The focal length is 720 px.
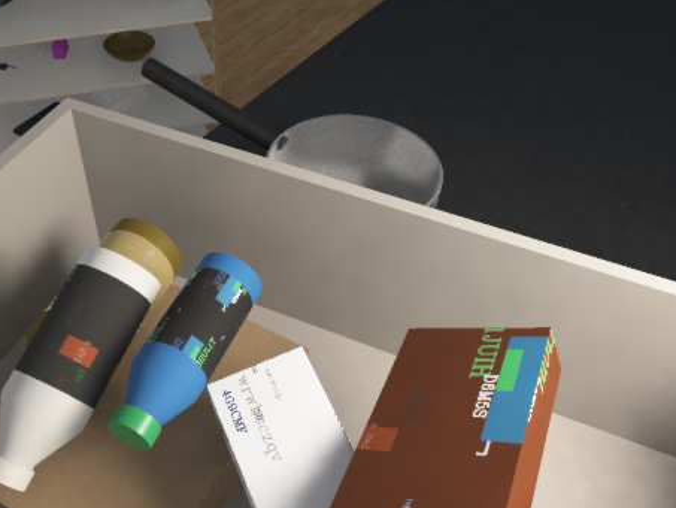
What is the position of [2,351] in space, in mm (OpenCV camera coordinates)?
(-296, 86, 607)

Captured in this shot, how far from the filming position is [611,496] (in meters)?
0.577

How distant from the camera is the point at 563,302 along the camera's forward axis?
1.785 ft

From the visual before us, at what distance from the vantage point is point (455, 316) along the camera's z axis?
1.948 ft

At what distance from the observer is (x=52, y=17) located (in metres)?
1.596

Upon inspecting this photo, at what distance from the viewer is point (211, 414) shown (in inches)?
21.05

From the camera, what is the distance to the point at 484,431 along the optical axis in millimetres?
397

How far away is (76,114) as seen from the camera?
60.1 cm

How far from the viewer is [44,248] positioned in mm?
621

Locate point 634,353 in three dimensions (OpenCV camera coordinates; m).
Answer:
(0.219, 0.074, 0.551)

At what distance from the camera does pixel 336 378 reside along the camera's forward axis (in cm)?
63.1

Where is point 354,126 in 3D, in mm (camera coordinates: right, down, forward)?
(16, -133, 762)
